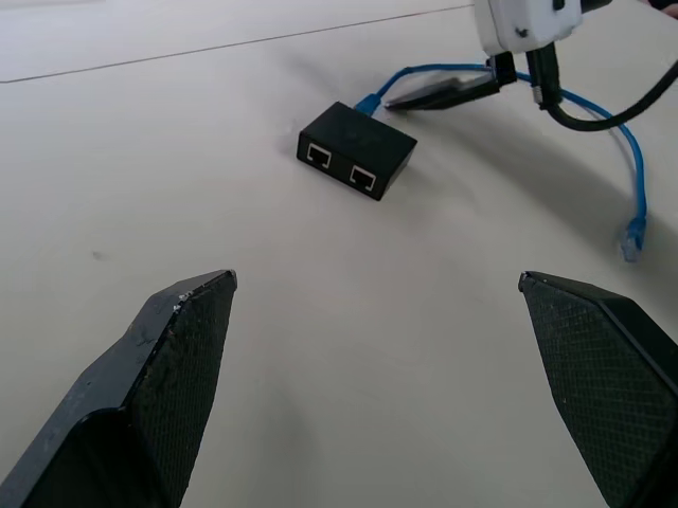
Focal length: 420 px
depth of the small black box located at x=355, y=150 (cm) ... 22
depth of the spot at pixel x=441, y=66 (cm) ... 32
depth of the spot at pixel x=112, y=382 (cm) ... 6
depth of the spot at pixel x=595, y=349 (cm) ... 7
